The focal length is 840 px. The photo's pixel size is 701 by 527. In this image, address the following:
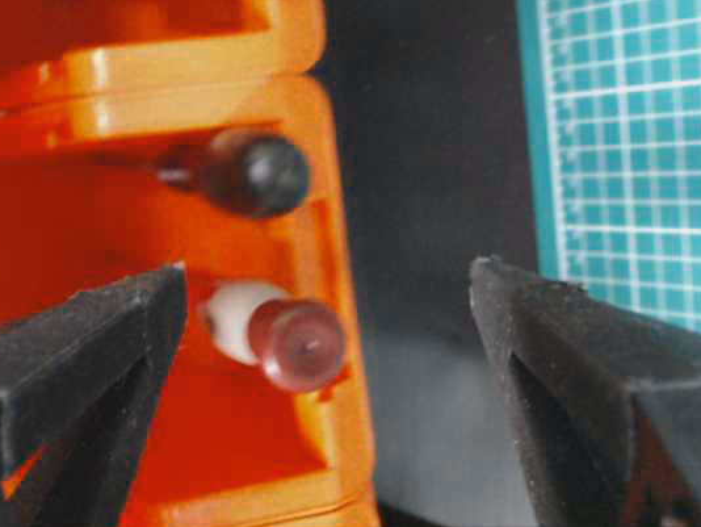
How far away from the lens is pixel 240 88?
0.197 m

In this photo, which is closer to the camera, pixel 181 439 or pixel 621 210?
pixel 181 439

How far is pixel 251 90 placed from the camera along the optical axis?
0.647 feet

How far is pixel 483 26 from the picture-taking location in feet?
1.107

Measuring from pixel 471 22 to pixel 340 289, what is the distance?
176mm

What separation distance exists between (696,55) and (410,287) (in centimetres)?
16.8

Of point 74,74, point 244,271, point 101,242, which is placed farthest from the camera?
point 101,242

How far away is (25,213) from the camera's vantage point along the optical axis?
334 millimetres

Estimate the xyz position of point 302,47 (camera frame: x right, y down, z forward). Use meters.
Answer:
(-0.012, -0.052, 0.202)

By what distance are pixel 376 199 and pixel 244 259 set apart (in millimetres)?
127

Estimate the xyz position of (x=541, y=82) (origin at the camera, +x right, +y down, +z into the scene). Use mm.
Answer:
(74, -70, 322)

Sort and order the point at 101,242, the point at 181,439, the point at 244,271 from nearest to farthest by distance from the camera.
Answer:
the point at 181,439, the point at 244,271, the point at 101,242

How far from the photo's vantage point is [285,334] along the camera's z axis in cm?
17.6

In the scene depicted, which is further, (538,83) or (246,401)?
(538,83)

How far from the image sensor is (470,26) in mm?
342

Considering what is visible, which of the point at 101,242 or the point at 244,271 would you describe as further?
the point at 101,242

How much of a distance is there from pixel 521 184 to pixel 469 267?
0.048 m

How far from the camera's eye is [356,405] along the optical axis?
0.216 m

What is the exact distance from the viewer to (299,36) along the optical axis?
202mm

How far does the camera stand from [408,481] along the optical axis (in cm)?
42.3

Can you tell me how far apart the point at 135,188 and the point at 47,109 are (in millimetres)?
133

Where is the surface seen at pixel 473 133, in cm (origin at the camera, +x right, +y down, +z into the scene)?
(5.2, -5.5, 35.2)

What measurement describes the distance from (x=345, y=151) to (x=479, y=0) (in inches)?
4.16
